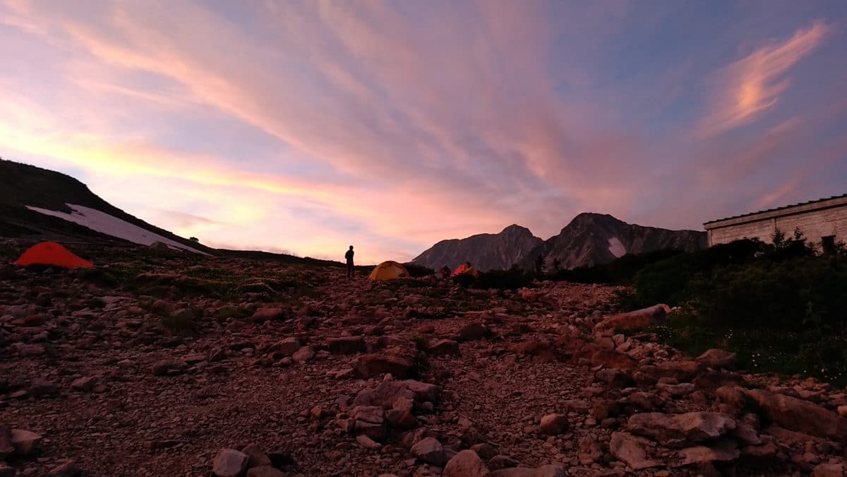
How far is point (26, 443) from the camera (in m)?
4.848
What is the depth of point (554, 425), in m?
5.629
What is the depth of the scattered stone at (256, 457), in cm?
466.0
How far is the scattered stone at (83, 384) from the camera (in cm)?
693.8
